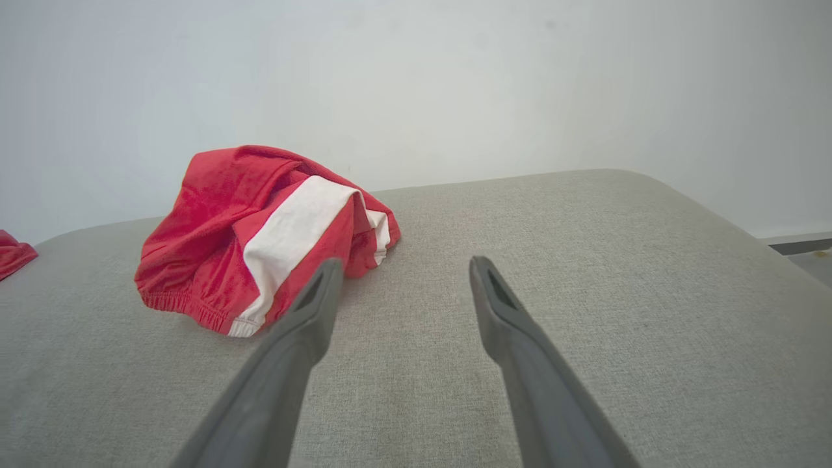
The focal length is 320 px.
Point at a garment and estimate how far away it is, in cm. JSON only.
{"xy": [267, 216], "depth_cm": 22.3}
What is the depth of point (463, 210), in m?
0.391
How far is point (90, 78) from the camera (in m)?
0.560
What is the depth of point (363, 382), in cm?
21.6
